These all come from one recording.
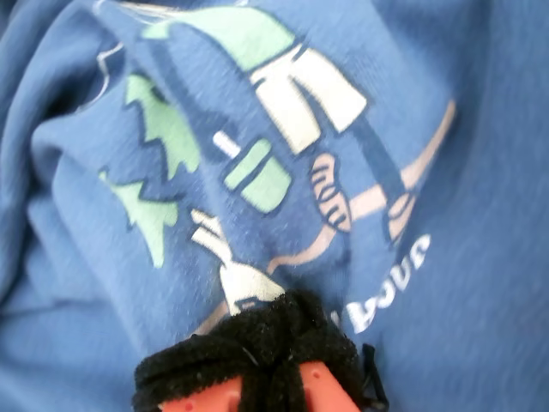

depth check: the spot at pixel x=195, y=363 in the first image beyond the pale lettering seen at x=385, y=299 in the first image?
no

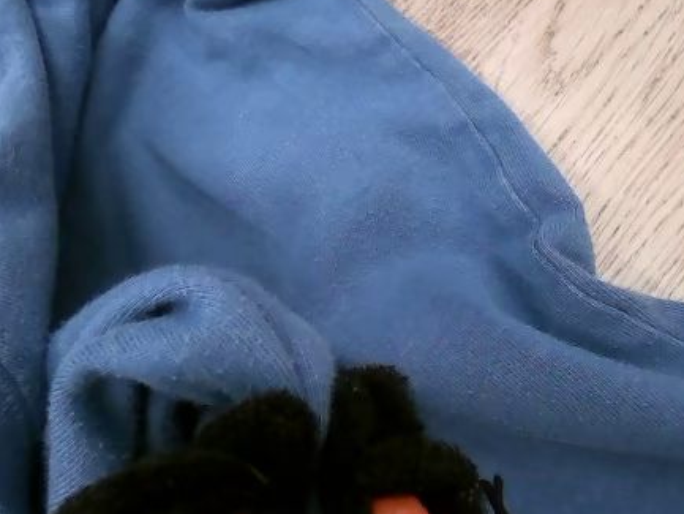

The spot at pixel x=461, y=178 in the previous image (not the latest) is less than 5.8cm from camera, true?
no

